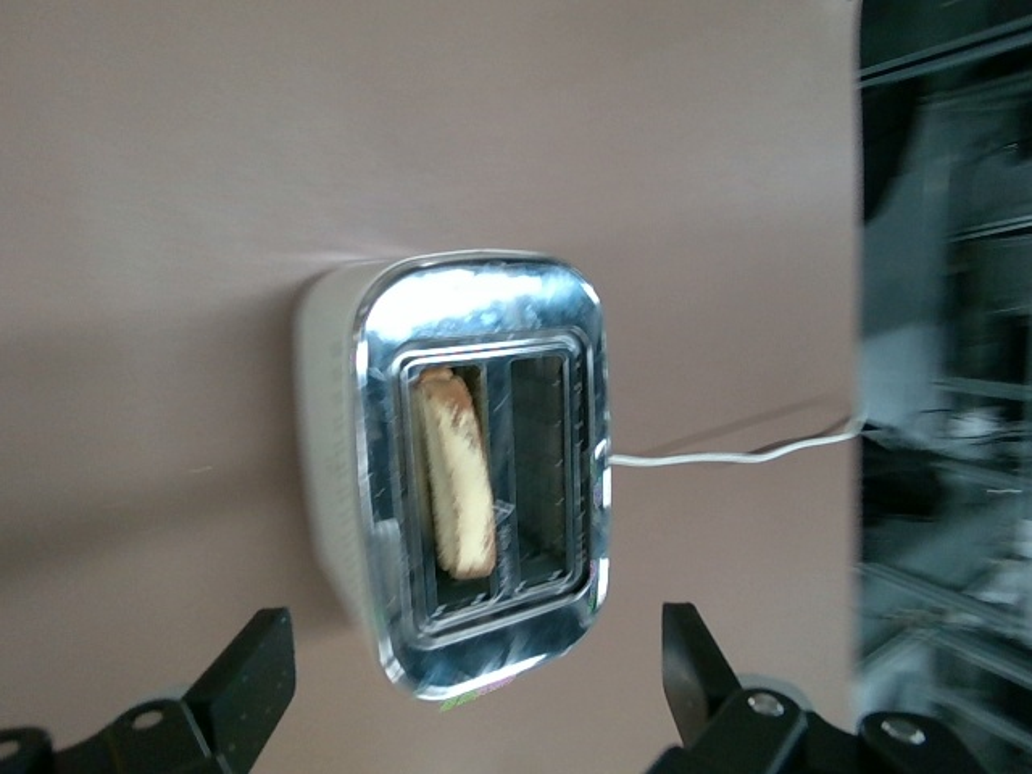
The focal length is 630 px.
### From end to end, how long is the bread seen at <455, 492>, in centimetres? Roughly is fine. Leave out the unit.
11

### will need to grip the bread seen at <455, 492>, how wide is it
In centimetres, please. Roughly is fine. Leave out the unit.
3

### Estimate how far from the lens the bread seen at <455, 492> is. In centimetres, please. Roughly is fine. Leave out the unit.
31

